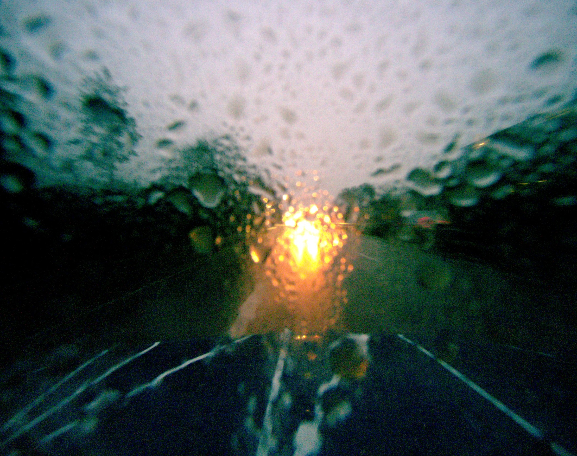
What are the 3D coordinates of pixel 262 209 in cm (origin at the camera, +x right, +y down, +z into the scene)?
(-911, -623, 7666)

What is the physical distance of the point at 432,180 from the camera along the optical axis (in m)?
42.7

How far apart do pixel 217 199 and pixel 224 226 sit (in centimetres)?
417

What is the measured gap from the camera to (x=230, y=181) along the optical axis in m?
38.3

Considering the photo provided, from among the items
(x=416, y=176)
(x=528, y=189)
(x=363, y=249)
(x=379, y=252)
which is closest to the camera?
(x=379, y=252)

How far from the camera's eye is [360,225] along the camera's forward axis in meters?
26.7

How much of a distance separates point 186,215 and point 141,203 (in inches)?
146

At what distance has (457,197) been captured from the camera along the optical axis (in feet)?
115

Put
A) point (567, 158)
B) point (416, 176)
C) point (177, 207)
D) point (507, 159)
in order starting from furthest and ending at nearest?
point (416, 176) → point (507, 159) → point (567, 158) → point (177, 207)

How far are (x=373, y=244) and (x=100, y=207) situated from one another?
18076 millimetres

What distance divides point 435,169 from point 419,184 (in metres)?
3.93

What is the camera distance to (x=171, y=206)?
2100cm

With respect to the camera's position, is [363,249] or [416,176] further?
[416,176]

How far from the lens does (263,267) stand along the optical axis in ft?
27.0

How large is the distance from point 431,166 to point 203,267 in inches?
1946

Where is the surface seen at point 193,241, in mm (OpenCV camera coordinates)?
(-9748, 1431, 22367)

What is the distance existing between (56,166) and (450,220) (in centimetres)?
3339

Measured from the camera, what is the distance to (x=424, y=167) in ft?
144

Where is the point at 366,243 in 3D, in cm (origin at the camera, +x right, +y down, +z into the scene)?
(533, 108, 1500)

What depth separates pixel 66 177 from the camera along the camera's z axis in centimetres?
1710

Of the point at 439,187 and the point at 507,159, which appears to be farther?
the point at 439,187

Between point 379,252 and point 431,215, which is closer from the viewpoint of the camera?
point 379,252

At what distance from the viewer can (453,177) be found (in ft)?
131
